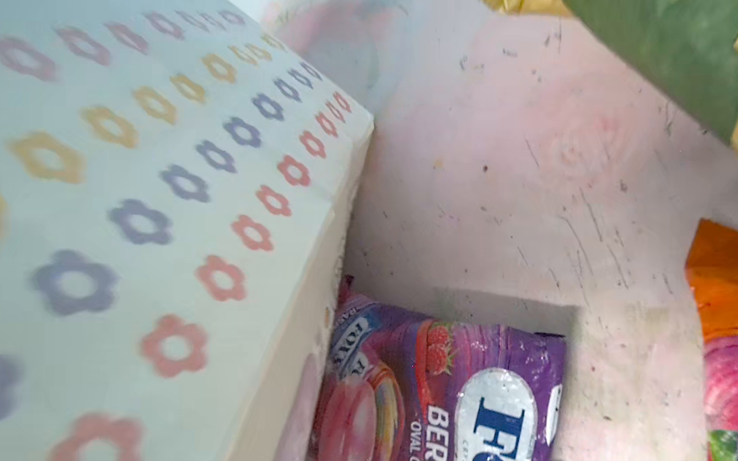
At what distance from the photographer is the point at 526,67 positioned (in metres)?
0.22

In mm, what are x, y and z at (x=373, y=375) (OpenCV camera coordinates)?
(5, 65, 223)

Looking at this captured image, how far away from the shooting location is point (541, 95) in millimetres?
213

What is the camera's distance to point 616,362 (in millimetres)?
170

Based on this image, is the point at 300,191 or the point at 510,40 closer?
the point at 300,191

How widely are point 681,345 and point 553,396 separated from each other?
5.4cm

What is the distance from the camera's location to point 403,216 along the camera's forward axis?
27.1cm

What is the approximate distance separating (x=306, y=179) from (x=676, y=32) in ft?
0.45

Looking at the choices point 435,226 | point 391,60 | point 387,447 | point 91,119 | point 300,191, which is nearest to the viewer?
point 91,119

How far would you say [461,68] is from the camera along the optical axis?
254 millimetres

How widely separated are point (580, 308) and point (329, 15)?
278mm

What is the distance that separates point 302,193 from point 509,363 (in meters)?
0.10

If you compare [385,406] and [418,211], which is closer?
[385,406]

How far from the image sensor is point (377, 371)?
8.75 inches

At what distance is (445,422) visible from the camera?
0.642 ft

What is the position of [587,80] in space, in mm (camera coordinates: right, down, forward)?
(103, -66, 195)

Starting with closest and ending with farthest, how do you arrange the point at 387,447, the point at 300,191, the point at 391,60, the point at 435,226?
1. the point at 300,191
2. the point at 387,447
3. the point at 435,226
4. the point at 391,60

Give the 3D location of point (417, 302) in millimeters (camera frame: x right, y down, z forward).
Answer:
(29, 38, 254)

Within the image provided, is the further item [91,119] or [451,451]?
[451,451]

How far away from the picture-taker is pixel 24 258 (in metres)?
0.11

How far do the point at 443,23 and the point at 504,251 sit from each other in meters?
0.14

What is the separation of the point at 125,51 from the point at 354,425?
167 mm

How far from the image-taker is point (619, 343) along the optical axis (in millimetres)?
170
